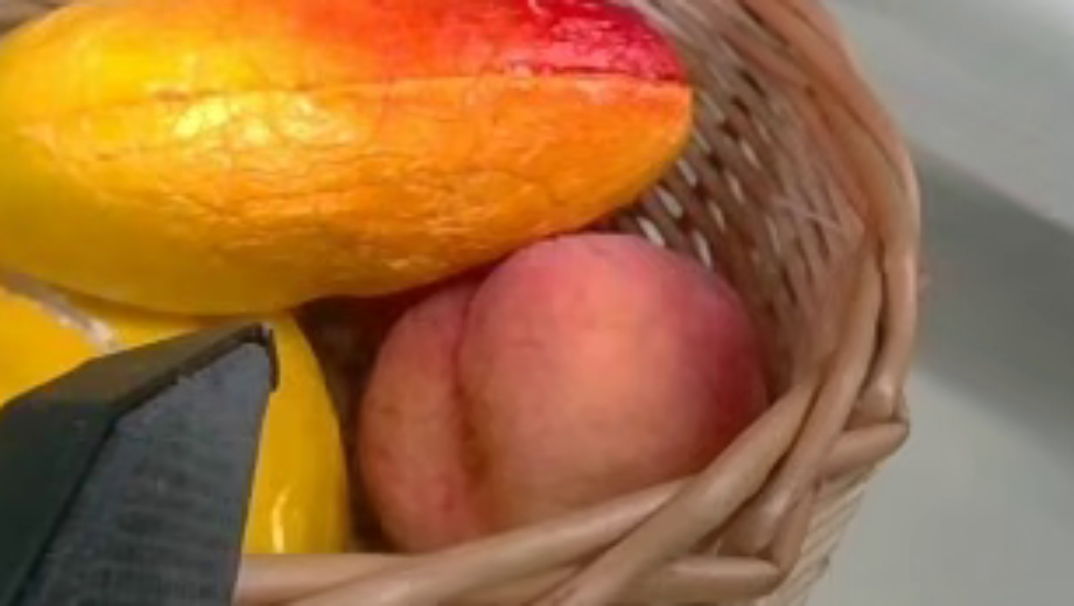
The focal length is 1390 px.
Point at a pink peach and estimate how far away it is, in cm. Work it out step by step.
Pixel: (554, 411)
Endpoints: (359, 444), (748, 315)
Size in pixels = √((748 - 359)² + (444 - 315)²) = 410 px
True size ≈ 6.6 cm
Distance = focal length · true size / size in pixels = 1390 · 6.6 / 410 = 22.4 cm
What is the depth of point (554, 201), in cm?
21.8
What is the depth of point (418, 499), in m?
0.217
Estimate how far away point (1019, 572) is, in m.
0.291
